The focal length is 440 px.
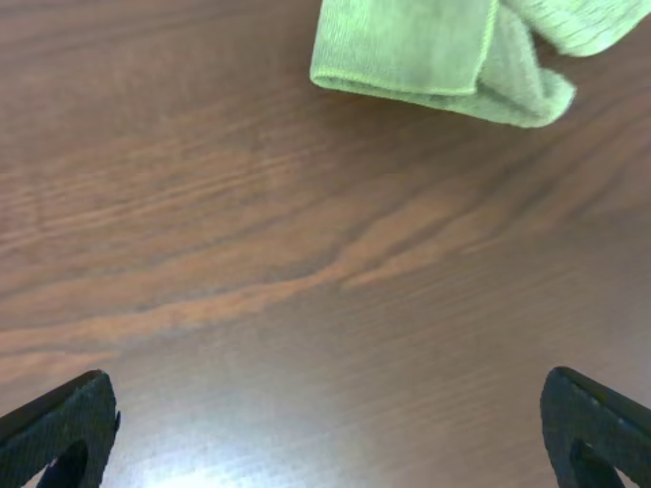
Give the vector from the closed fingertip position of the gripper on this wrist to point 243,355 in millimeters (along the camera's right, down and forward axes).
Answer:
(-48, 33, 169)

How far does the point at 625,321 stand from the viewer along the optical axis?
27.1 centimetres

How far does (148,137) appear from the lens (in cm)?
27.6

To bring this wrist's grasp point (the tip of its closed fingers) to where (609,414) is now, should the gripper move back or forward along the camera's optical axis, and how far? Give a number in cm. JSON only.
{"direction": "back", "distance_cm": 2.2}

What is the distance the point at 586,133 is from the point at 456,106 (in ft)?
0.286

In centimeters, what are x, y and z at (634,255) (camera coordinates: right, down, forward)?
(19.4, 0.7, 27.6)

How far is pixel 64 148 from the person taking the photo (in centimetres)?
27.3

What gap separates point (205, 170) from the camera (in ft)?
0.900

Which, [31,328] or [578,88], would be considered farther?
[578,88]

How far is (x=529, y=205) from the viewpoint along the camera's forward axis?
0.277 meters

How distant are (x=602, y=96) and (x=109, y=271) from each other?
33.4cm

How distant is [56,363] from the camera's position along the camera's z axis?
0.260m

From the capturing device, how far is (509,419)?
26.3 cm

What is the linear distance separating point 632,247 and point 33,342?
0.374 metres

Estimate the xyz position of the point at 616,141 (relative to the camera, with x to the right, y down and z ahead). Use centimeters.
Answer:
(18.8, -6.6, 28.3)

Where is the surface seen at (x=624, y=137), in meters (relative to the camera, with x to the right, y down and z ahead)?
(0.194, -0.069, 0.284)

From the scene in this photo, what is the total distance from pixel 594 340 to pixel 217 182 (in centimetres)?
25.2

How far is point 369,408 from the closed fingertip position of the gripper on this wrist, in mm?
181

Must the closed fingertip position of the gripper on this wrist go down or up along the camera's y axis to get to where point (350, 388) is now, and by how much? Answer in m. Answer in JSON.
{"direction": "down", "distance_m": 0.052}

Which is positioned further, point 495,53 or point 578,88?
point 578,88

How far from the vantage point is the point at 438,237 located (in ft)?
0.898

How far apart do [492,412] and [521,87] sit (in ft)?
0.635

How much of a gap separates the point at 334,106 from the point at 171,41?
114mm

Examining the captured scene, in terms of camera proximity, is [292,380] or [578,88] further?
[578,88]

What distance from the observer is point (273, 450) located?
258 millimetres
